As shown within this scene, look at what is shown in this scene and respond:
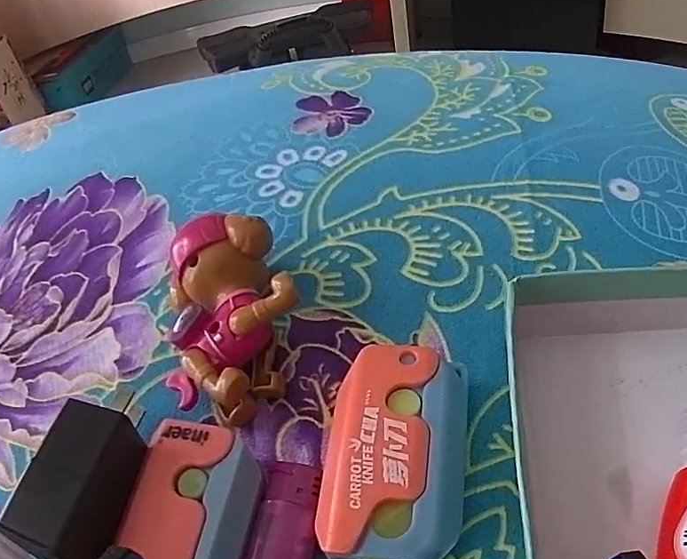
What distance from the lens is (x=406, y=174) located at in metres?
0.252

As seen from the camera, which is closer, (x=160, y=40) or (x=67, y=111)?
(x=67, y=111)

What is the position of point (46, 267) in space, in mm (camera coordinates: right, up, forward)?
(-161, 14, 266)

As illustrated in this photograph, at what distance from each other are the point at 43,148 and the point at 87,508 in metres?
0.322

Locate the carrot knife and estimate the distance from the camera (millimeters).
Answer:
[386, 467], 145 millimeters

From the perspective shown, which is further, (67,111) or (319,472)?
(67,111)

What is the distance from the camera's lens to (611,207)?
222 millimetres

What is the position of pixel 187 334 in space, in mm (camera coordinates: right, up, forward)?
(-54, -18, 184)

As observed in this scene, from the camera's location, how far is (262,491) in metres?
0.159

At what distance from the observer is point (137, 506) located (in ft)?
0.486

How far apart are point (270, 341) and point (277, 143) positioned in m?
0.131

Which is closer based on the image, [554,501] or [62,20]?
[554,501]

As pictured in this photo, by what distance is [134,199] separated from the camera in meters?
0.284

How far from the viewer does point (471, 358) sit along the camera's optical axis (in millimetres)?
188

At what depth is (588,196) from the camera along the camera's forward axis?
228 mm

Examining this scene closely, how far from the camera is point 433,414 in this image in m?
0.156

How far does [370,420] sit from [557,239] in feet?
0.384

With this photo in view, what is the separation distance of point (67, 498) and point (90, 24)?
1569mm
